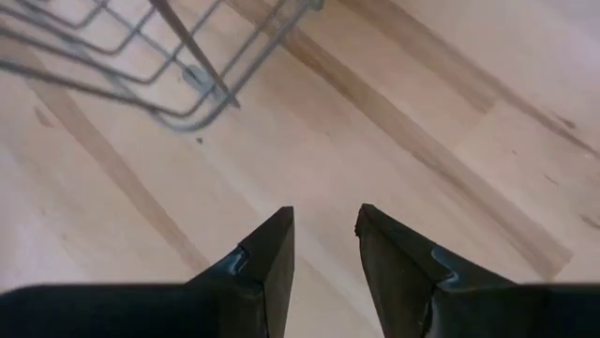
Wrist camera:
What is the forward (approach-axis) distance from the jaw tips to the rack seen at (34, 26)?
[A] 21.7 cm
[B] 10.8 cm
[B] 10.8 cm
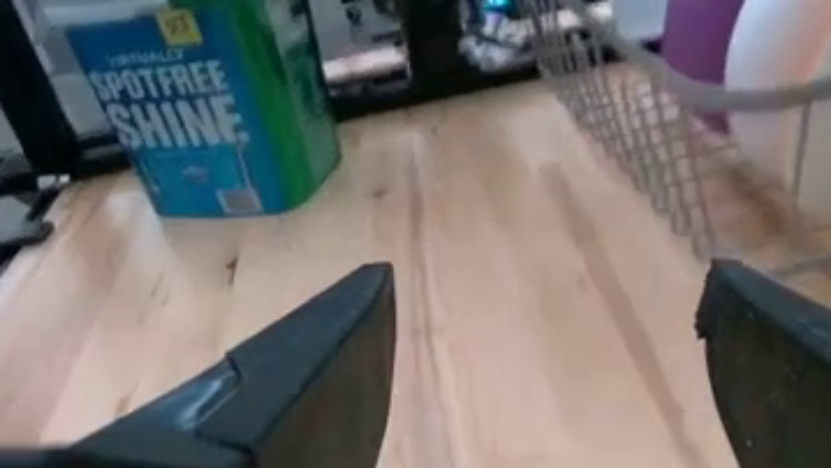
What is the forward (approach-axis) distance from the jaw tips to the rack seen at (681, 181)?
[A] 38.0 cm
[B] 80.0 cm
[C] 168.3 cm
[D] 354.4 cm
[A] 38.0 cm
